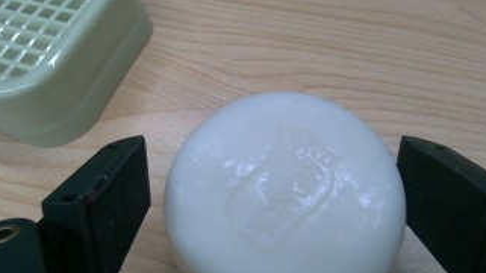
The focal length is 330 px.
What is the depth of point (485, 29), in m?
0.154
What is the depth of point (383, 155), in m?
0.083
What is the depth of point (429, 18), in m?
0.159
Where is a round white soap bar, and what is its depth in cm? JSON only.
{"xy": [285, 203], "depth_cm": 7.2}
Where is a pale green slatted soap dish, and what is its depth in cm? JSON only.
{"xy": [37, 26], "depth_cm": 15.1}
